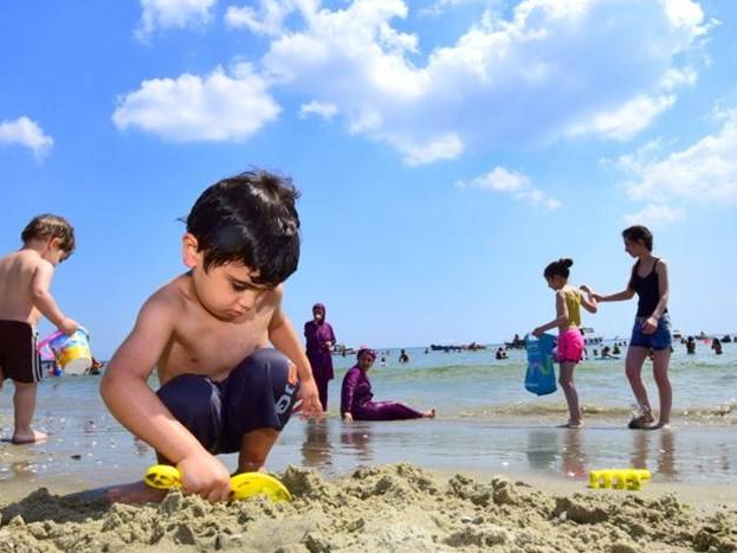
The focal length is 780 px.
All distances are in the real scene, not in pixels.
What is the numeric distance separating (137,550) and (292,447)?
3.73 m

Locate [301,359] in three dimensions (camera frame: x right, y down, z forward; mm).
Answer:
(-285, 346, 3239)

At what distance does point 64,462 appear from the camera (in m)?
4.46

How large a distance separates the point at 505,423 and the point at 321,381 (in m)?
2.56

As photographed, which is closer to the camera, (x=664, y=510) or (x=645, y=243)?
(x=664, y=510)

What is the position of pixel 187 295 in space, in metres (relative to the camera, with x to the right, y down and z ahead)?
(-0.63, 0.07, 2.67)

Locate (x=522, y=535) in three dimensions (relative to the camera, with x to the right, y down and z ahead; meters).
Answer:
(0.33, 0.56, 1.74)

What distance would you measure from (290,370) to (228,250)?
672 mm

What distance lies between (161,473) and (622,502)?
1.35 m

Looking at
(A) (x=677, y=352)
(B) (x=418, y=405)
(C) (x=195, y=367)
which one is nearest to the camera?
(C) (x=195, y=367)

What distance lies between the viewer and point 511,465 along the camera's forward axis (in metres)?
4.20

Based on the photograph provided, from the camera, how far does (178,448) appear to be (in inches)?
92.6

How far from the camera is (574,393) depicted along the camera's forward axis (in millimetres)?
7631

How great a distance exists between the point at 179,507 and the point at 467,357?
7118cm

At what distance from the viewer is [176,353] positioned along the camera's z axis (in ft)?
9.28

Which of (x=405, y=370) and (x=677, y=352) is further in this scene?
(x=677, y=352)

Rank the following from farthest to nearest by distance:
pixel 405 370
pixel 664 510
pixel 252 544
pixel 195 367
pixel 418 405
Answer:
pixel 405 370 → pixel 418 405 → pixel 195 367 → pixel 664 510 → pixel 252 544

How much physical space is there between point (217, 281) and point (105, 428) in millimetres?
5283

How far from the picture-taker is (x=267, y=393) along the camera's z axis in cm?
283

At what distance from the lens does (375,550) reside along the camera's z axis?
5.33 feet

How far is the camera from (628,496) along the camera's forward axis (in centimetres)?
237

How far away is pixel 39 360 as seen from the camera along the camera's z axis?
5.79 metres

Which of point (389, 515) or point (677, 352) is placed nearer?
point (389, 515)
